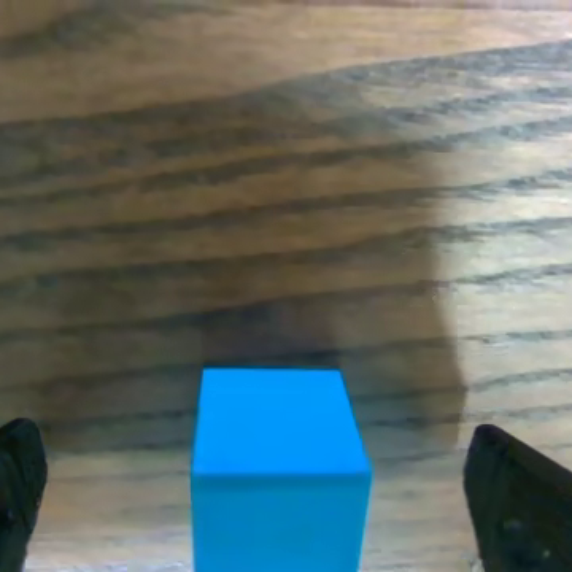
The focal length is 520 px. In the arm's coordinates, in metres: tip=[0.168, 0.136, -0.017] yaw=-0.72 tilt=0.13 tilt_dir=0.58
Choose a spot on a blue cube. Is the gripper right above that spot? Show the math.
Blue cube: at (280, 466)
Where the gripper would land: (253, 451)
Offset right in the picture: about 0.004 m
Offset up in the picture: about 0.015 m (as if seen from straight overhead; perspective puts the point's pixel below the landing spot)
Picture right, in the arm's axes = (cos(yaw), sin(yaw)) = (cos(-0.72), sin(-0.72)) = (0.752, -0.659)
Picture up, in the arm's axes = (-sin(yaw), cos(yaw)) = (0.659, 0.752)
Move = offset right * picture right + offset up * picture up = 0.004 * (0.752, -0.659) + 0.015 * (0.659, 0.752) = (0.013, 0.009) m
New position = tip + move = (0.168, 0.136) + (0.013, 0.009) = (0.181, 0.145) m
Length of the move = sqrt(0.013^2 + 0.009^2) = 0.016 m
Lined up (within 0.02 m)? 0.016 < 0.02, so yes
